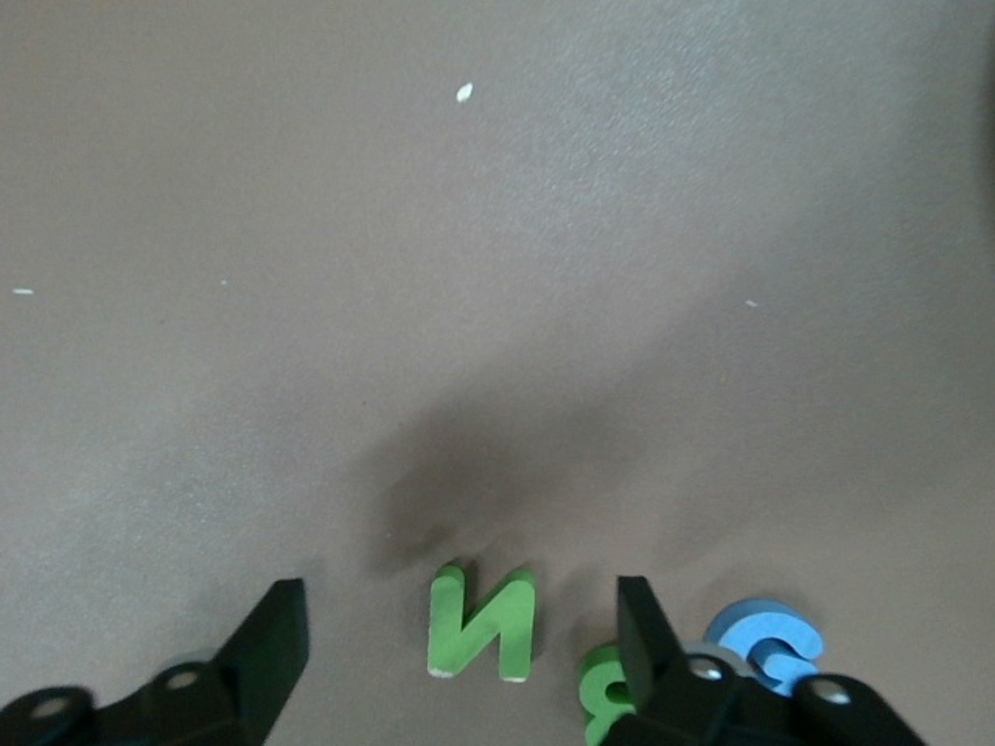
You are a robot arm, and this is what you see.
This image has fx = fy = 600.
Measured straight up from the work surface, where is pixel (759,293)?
About 0.0 cm
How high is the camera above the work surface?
About 17.0 cm
